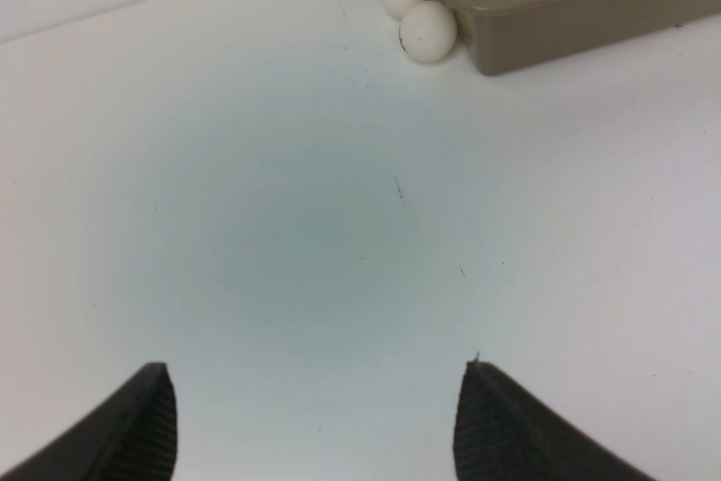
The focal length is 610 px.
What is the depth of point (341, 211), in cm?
39.3
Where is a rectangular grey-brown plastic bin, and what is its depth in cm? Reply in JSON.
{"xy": [518, 32], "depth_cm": 37.1}
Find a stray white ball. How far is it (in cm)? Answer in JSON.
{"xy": [427, 28], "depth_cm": 41.2}
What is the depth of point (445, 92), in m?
0.43
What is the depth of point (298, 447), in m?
0.33
